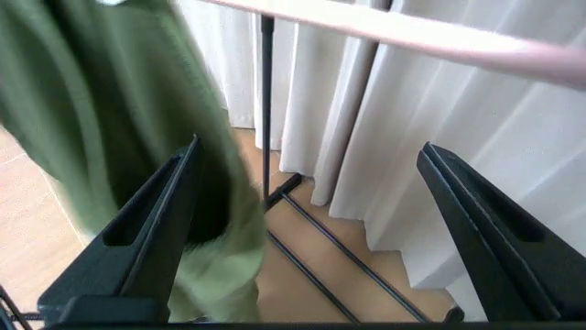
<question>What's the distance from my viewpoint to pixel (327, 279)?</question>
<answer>Approx. 40.1 inches</answer>
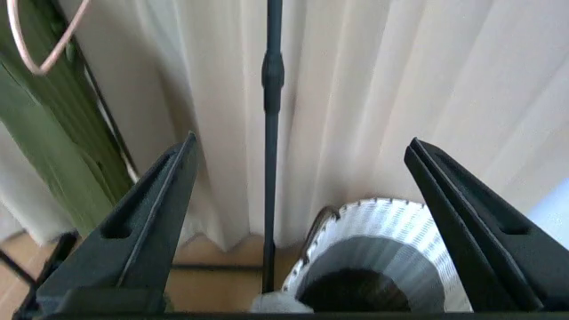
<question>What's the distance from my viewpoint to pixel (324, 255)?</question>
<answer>Approx. 29.6 inches</answer>
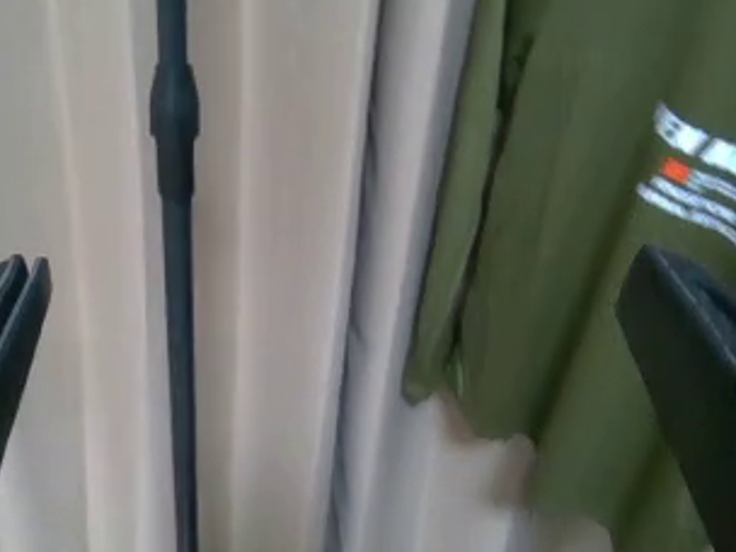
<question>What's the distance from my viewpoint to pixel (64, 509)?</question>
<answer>Approx. 39.3 inches</answer>
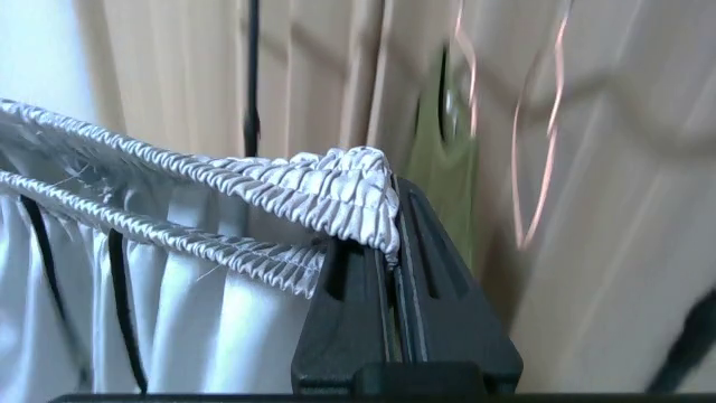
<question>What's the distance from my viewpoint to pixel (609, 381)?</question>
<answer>Approx. 26.1 inches</answer>
